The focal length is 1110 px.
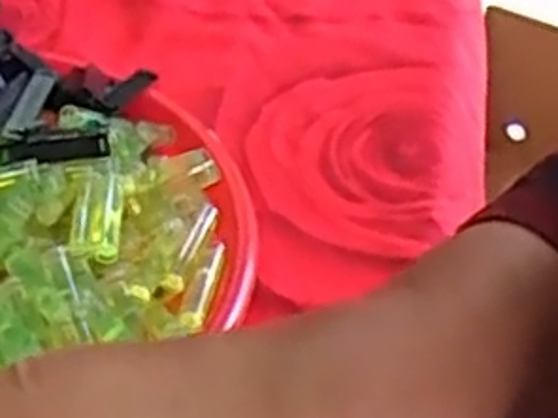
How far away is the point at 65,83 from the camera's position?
0.476 m

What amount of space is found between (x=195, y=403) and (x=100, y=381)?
0.070 ft

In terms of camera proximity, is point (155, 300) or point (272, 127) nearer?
point (155, 300)

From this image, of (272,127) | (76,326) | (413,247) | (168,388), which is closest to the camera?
(168,388)

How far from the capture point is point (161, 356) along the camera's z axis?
0.243 m

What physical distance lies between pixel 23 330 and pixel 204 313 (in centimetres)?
6.7

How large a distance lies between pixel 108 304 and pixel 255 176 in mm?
131

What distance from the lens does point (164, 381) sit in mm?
240

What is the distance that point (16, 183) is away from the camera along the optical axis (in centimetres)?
43.3

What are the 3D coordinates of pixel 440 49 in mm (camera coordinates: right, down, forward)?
(87, -87, 616)

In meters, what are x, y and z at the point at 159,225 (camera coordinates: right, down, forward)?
(-0.047, 0.006, 0.441)

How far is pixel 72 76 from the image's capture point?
49.4cm

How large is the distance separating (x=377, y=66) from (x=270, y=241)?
0.151 meters

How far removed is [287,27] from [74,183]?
0.218 metres

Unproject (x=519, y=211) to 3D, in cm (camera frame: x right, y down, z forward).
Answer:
(6.2, 0.0, 30.6)

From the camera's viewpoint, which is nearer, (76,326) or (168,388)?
(168,388)

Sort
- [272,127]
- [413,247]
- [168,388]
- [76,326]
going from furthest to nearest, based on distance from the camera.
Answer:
[272,127] → [413,247] → [76,326] → [168,388]

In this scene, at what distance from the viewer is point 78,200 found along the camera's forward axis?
44.0 centimetres

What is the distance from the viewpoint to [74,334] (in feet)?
1.309

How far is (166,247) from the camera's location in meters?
0.432

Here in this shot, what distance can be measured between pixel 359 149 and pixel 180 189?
0.117 metres

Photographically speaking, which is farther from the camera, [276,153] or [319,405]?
[276,153]

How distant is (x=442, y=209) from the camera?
512mm
